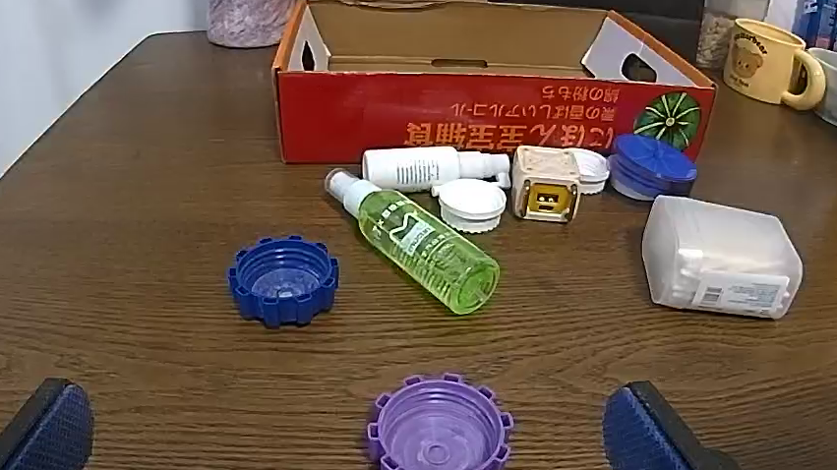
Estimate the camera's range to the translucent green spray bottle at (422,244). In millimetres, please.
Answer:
Around 300 mm.
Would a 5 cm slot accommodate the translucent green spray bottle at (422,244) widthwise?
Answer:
Yes.
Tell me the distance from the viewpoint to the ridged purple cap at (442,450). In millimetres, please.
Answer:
Its depth is about 212 mm.
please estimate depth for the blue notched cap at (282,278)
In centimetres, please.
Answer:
That's 30.3 cm.
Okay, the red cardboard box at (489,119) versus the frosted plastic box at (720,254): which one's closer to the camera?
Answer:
The frosted plastic box, by the look of it.
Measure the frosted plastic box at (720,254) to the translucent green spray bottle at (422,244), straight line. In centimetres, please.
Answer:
About 15.8 cm apart.
